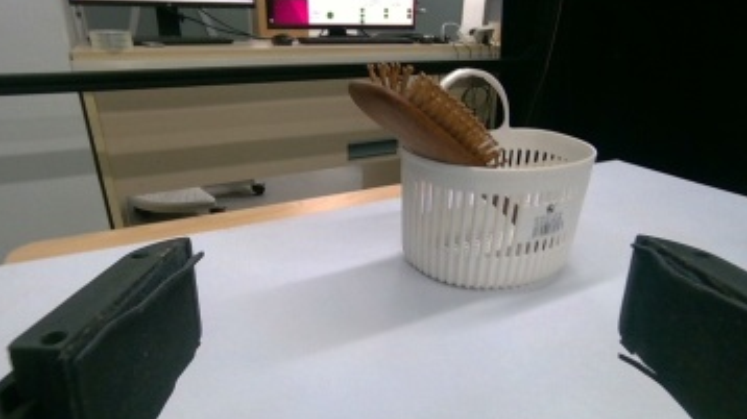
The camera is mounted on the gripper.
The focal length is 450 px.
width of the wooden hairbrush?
~0.045 m
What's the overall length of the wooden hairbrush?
~0.105 m
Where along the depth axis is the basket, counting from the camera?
~0.328 m
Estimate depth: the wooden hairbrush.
~0.295 m
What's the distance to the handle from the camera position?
~0.382 m
